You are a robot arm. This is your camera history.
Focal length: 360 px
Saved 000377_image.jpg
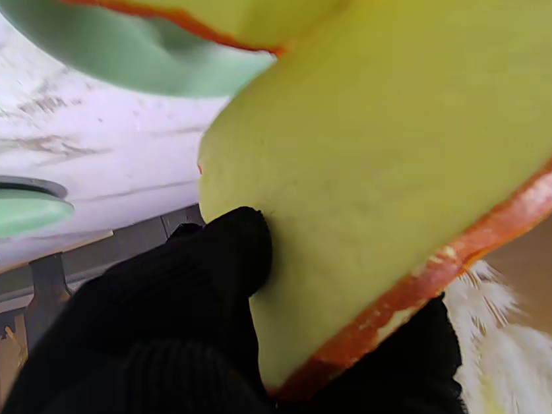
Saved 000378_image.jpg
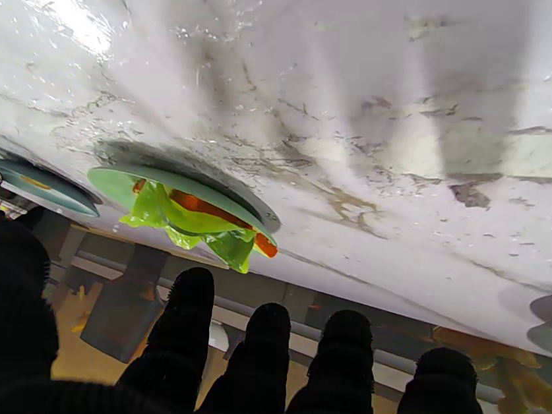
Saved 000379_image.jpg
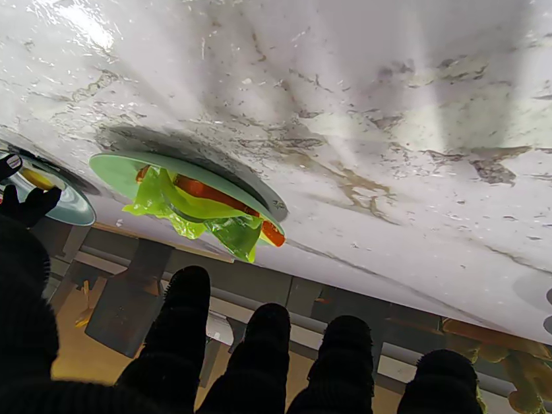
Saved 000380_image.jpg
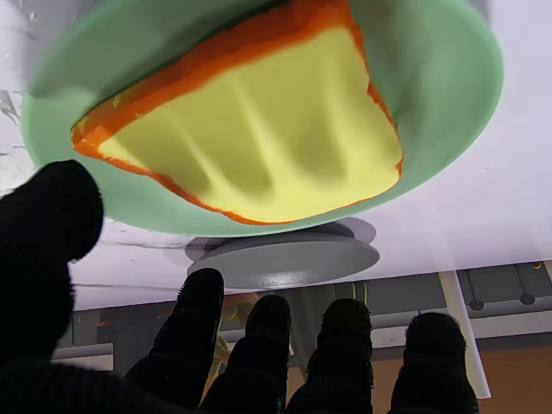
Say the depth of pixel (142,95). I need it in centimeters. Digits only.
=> 11.7
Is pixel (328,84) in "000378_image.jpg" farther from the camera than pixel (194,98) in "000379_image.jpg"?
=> No.
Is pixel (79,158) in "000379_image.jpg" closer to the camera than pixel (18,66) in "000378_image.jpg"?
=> No.
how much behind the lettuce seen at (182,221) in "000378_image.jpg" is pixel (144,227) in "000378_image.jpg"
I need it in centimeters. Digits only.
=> 42.6
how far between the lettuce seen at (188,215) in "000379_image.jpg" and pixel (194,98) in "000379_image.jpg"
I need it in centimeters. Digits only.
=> 8.4
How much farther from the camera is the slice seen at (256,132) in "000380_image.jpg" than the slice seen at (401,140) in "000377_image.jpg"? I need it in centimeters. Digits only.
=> 4.1
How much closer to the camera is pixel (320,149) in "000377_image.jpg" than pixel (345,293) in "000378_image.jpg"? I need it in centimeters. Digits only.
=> 41.9
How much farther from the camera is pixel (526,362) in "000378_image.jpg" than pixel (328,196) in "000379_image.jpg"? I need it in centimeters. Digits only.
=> 20.5
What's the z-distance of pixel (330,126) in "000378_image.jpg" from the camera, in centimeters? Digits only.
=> 15.7
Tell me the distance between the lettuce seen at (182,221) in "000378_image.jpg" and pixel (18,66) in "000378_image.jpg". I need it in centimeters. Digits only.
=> 13.9
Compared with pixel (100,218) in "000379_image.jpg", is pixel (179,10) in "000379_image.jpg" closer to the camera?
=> Yes.
